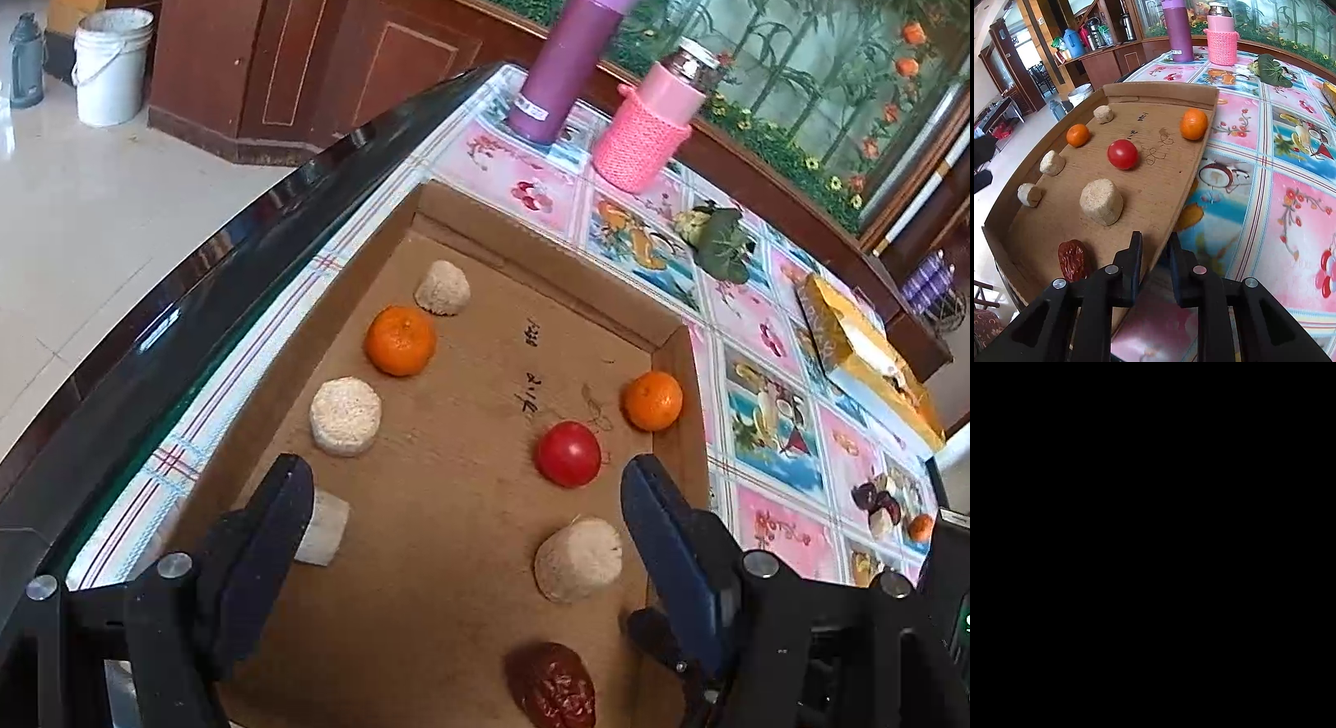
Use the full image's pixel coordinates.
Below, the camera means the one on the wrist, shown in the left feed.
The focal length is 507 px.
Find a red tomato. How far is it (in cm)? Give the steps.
Position in the image: (567, 452)
Edge pixels: (535, 467), (600, 444)
Size in pixels = √((600 - 535)² + (467 - 444)²) = 69 px
Actual size ≈ 3.2 cm
Depth = focal length × actual size / size in pixels = 507 × 3.2 / 69 = 23.5 cm
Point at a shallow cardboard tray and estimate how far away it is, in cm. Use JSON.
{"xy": [471, 232], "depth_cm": 32.5}
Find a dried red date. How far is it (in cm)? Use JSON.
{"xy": [551, 690], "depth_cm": 14.5}
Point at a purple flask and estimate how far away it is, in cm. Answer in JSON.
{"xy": [574, 51], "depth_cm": 45.9}
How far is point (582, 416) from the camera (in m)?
0.28
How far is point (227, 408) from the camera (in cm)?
20.0
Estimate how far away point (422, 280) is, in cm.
28.0
